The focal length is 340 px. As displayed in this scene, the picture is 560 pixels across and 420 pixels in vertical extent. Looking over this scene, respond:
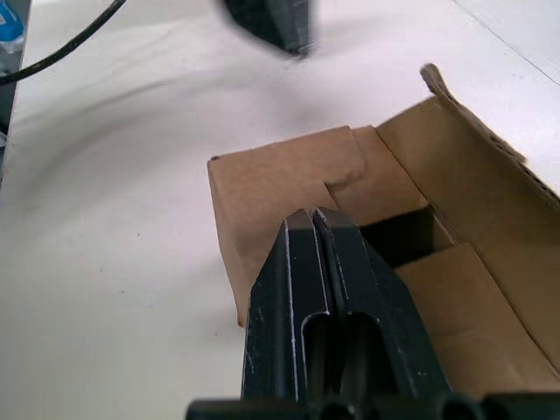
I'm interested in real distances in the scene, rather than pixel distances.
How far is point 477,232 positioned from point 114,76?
0.231m

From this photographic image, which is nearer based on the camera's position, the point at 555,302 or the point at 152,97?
the point at 555,302

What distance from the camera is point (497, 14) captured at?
28.8cm

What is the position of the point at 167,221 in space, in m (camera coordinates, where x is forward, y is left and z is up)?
(0.168, 0.055, -0.007)

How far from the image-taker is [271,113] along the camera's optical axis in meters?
0.210

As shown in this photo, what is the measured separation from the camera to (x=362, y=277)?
6.6cm

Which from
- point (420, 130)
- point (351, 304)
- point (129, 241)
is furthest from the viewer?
point (129, 241)

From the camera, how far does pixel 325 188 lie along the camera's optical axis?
0.376 feet

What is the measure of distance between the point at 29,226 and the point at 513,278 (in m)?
0.198

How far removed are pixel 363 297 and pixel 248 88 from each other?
188mm

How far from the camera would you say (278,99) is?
21.5cm

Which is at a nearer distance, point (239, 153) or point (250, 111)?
point (239, 153)

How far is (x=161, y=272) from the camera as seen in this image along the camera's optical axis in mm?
153

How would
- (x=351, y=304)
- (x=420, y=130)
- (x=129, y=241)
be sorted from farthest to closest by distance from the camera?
(x=129, y=241) > (x=420, y=130) > (x=351, y=304)

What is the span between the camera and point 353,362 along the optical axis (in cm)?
6.1

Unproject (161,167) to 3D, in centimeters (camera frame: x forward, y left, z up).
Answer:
(18.6, 6.5, 2.2)

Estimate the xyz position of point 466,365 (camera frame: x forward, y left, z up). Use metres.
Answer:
(0.084, -0.046, -0.039)

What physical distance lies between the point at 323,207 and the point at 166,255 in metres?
0.086

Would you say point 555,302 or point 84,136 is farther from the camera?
point 84,136

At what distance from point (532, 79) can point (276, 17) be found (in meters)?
0.238

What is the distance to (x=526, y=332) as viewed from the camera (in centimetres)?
8.8

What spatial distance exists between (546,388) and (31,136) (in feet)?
0.831

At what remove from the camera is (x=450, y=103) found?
99 millimetres
